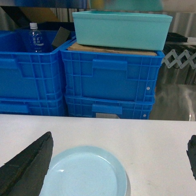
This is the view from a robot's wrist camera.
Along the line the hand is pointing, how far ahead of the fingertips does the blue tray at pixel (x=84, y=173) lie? ~6.2 in.
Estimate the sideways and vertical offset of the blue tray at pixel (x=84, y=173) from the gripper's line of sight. 2.3 in to the left, 9.9 in down.
